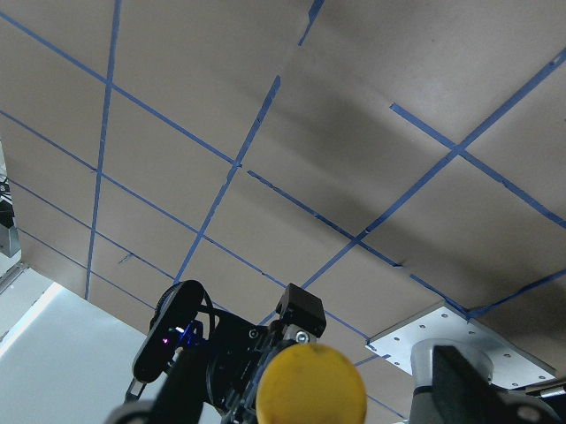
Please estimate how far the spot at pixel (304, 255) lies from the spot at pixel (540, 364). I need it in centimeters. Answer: 47.0 cm
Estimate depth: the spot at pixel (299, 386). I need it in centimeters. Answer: 14.4 cm
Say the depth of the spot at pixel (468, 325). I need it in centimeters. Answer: 73.1 cm
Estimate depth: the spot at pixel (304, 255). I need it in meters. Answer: 0.781 m
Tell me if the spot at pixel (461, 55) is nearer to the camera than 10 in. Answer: no
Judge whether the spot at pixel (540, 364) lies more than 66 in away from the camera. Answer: no
